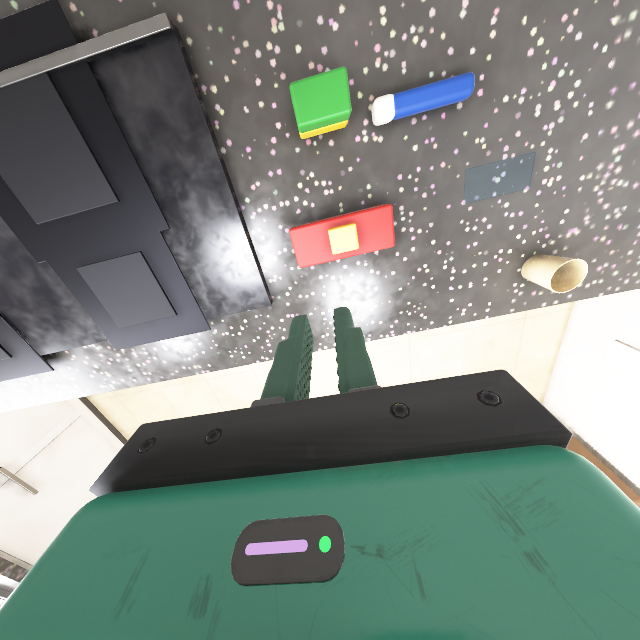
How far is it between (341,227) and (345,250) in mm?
40

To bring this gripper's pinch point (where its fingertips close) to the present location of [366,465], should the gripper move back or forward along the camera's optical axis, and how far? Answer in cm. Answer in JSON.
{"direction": "back", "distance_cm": 10.5}

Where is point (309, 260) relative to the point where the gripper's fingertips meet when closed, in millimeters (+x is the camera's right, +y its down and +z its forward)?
(-22, -118, 282)

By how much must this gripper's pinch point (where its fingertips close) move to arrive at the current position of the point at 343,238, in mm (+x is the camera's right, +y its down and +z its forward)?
(40, -148, 247)

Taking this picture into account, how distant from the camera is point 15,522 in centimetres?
135.8

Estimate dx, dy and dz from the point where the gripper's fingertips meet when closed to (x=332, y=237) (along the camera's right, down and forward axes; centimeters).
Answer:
(2.0, -14.9, 24.6)

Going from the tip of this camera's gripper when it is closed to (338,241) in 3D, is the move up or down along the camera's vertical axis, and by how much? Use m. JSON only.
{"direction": "up", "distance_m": 0.143}

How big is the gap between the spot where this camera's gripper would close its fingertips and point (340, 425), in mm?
100

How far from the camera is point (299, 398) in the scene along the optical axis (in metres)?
0.09

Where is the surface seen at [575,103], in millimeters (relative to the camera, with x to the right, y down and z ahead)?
(419, -355, 369)

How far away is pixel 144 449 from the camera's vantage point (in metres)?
0.06

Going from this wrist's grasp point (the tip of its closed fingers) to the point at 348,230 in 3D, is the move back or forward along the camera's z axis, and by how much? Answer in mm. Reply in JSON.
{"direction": "forward", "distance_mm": 241}

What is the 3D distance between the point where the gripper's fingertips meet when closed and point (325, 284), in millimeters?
361

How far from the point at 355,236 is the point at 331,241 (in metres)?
0.04

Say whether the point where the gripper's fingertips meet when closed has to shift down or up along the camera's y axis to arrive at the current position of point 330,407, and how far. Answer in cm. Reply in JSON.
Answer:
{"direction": "down", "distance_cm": 2.1}

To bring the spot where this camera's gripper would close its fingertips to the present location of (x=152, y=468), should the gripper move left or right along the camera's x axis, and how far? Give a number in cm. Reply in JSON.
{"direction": "left", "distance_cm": 4.5}

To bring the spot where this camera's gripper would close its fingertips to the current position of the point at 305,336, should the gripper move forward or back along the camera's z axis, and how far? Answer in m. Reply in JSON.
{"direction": "back", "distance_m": 0.022}

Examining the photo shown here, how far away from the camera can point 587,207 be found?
0.44 metres

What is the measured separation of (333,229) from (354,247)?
0.05 meters

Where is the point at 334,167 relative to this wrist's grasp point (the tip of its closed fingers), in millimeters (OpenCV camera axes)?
(24, -277, 252)
